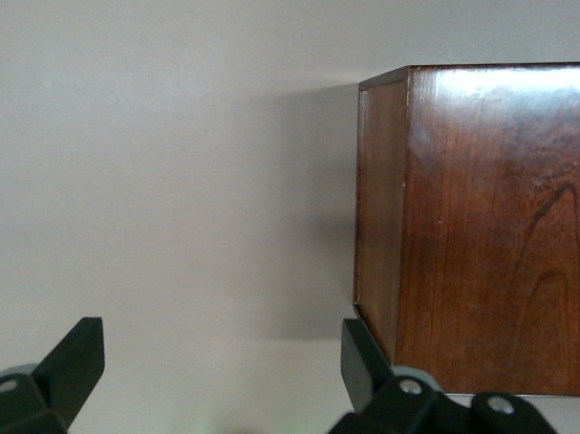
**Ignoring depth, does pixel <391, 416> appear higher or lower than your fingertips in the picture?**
Lower.

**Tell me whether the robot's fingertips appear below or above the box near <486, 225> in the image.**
Below.

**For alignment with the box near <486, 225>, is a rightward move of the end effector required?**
Yep.

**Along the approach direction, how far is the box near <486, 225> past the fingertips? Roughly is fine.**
24 centimeters.

